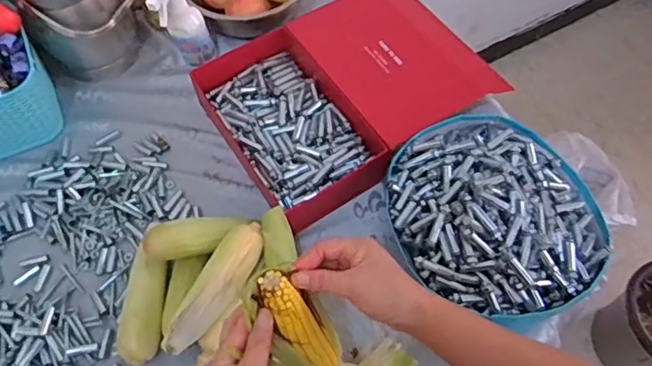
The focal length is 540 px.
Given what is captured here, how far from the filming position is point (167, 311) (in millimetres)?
720

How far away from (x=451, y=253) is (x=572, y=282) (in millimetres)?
156

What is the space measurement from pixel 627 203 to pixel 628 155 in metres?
0.40

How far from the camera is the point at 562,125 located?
1.95 metres

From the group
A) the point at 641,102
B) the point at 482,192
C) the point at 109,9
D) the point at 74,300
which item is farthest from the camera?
the point at 641,102

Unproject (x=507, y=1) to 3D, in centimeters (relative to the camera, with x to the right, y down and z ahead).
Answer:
(60.8, -60.8, 181.2)

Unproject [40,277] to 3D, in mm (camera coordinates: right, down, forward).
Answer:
(-402, 134, 773)

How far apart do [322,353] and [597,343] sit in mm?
1262

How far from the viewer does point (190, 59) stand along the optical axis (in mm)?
968

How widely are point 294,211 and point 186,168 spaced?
21.3 centimetres

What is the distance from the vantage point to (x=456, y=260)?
2.218ft

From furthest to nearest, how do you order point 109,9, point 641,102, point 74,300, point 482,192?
point 641,102 > point 109,9 > point 74,300 > point 482,192

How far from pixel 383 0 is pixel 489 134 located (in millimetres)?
326

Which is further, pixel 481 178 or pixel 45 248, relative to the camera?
pixel 45 248

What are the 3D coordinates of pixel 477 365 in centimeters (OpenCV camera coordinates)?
(12.5, 15.1, 44.3)

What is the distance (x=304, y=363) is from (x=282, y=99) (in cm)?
48.0

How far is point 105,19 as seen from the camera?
0.88 m

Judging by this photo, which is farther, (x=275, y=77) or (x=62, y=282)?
(x=275, y=77)

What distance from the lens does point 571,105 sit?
6.441 ft

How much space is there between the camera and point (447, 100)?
0.83 m

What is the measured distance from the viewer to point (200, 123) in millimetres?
910

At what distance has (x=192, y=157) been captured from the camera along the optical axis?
34.54 inches

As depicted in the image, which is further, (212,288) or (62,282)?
(62,282)
